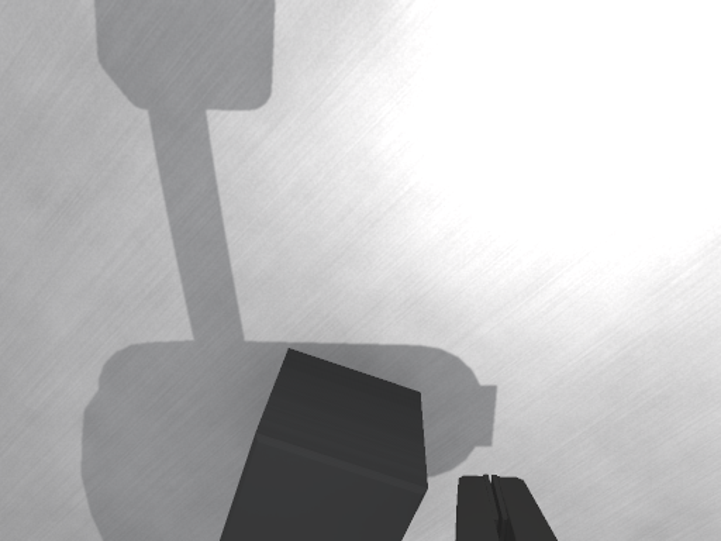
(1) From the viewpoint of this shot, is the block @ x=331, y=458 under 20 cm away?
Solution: Yes.
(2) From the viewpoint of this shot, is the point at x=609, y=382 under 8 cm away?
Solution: No.
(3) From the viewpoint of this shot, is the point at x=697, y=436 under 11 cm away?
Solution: No.
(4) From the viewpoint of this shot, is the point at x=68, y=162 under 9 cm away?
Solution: No.
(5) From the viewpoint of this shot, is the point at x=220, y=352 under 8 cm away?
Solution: No.
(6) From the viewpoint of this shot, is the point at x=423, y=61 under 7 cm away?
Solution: No.
